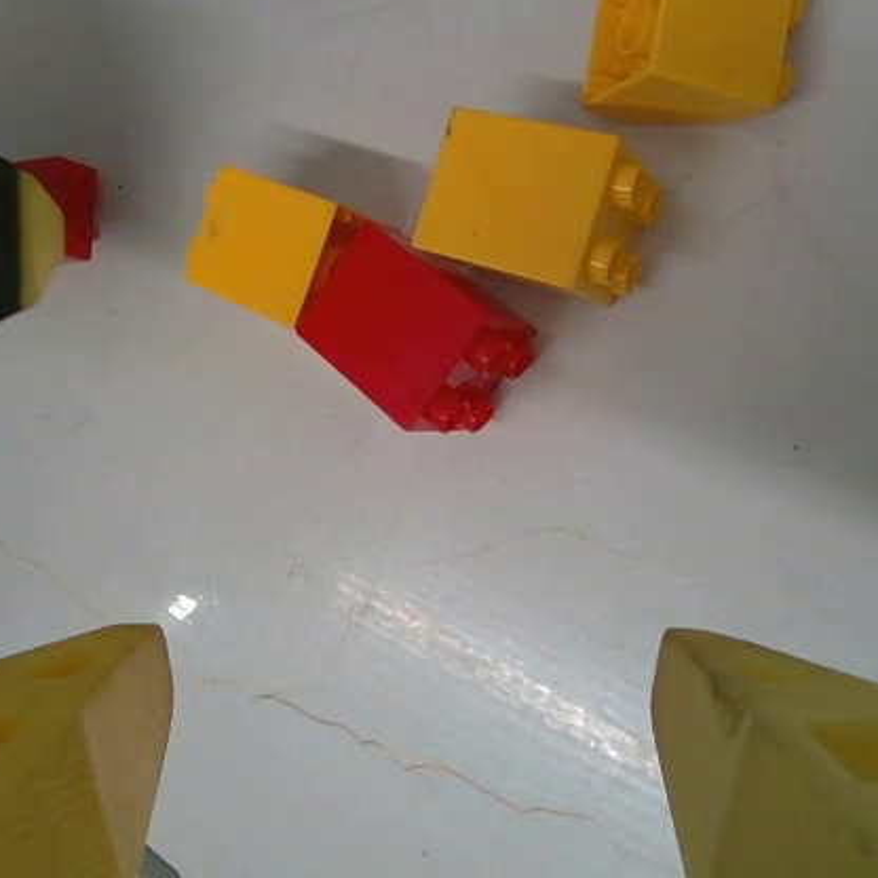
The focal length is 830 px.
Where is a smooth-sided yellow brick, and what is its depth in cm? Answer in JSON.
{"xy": [535, 201], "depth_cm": 16.9}
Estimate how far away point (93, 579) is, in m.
0.27
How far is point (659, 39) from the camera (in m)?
0.16
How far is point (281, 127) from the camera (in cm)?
24.0
